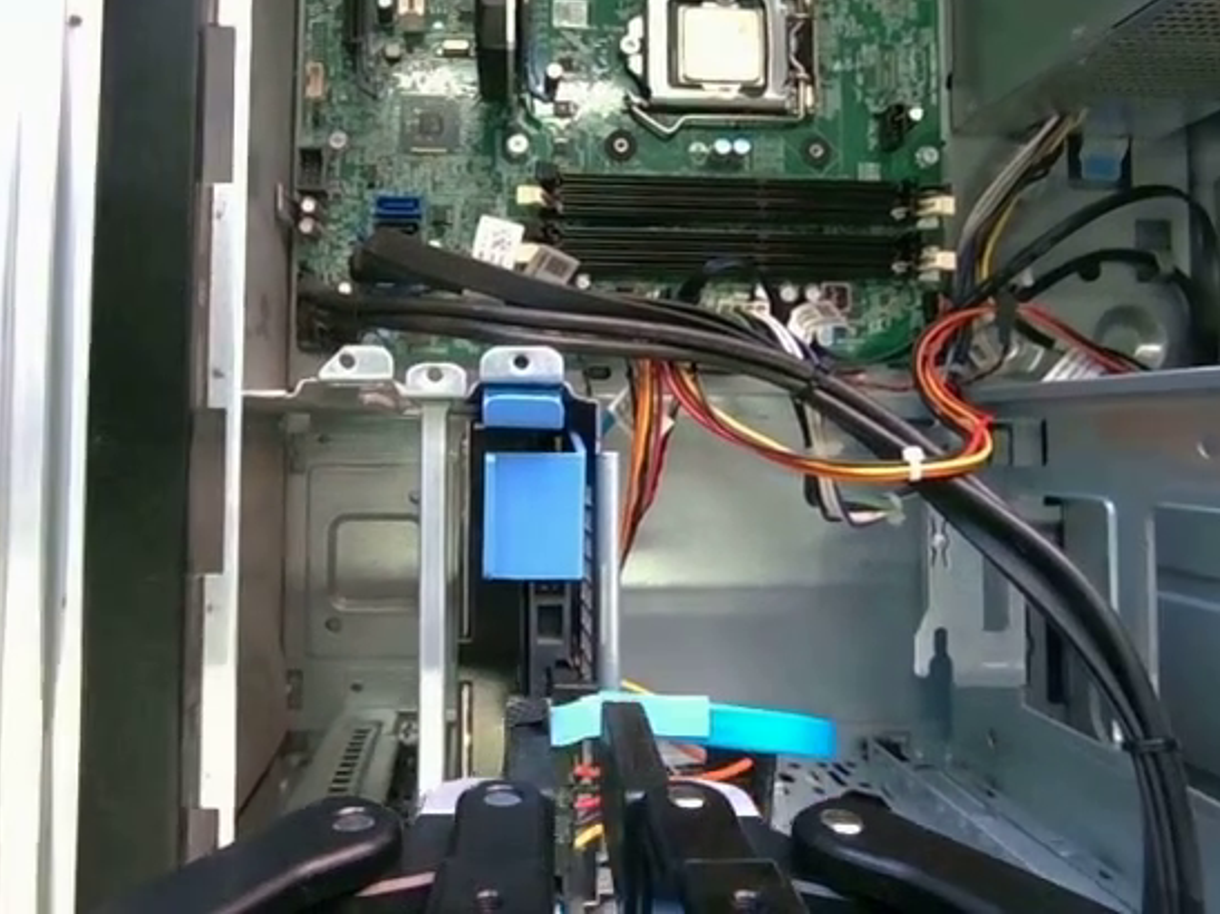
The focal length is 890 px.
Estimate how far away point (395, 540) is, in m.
0.332
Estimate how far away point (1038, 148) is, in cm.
32.5
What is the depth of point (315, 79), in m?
0.325
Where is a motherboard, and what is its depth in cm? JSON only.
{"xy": [641, 67], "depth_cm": 33.2}
